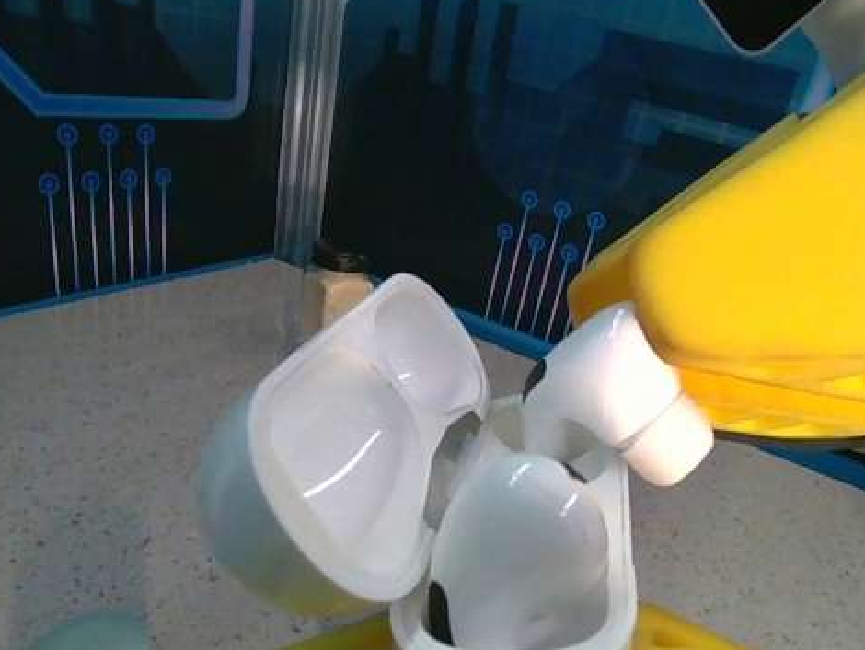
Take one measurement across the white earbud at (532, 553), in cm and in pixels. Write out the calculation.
True span ≈ 1.5 cm
Edge pixels: (432, 549), (607, 557)
Span in pixels = √((607 − 432)² + (557 − 549)²) = 175 px
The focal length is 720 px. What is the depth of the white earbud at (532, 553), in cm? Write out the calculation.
Depth = focal length × true span / span in pixels = 720 × 1.5 / 175 = 6.2 cm
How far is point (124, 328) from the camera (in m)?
0.567
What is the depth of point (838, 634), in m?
0.414
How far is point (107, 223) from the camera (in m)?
0.640
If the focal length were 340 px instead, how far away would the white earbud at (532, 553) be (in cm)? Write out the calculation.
Depth = focal length × true span / span in pixels = 340 × 1.5 / 175 = 2.9 cm
